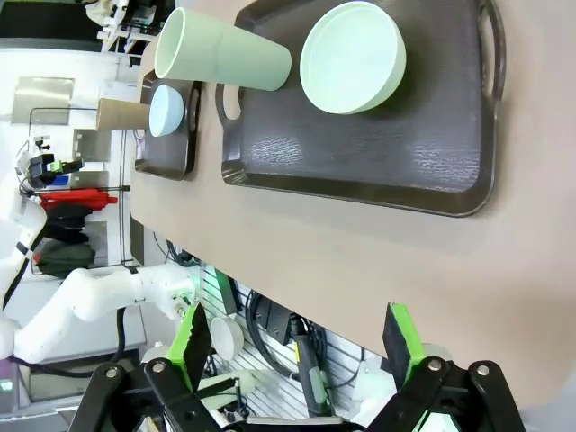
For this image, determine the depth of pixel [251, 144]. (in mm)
474
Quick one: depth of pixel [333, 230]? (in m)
0.371
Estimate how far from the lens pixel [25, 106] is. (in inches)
105.9
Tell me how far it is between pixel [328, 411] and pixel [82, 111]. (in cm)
398.7
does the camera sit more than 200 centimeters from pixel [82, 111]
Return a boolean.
True
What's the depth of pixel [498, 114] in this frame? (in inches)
8.0
